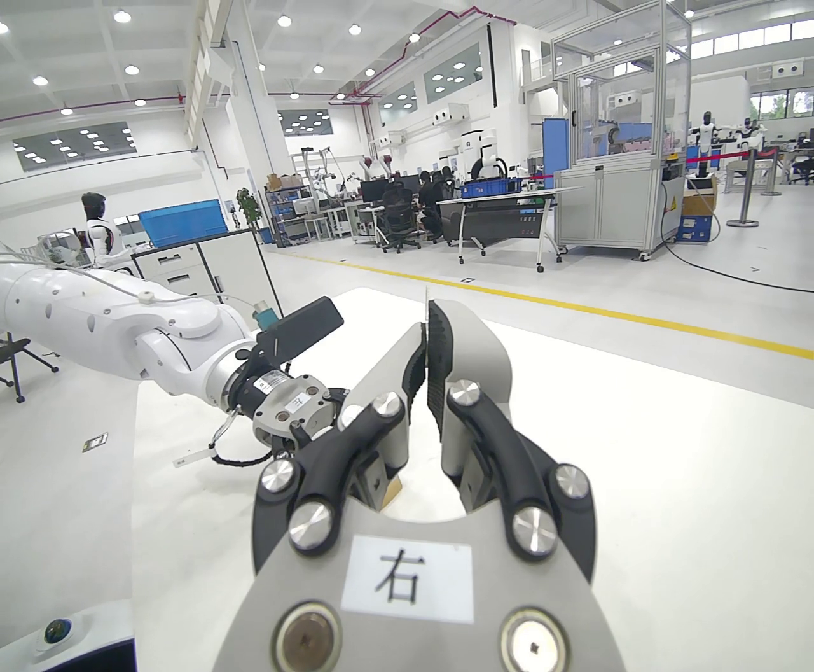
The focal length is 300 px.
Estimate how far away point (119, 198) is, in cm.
562.8
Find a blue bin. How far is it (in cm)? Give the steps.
Pixel: (185, 223)
Opposite edges: (145, 230), (222, 216)
Size in the image = √((222 − 145)² + (230 − 216)²) = 78 px
True size ≈ 54.0 cm
Depth = focal length × true size ÷ size in the image = 300 × 54.0 ÷ 78 = 207.7 cm
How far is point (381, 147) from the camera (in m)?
7.247
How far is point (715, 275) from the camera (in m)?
2.206
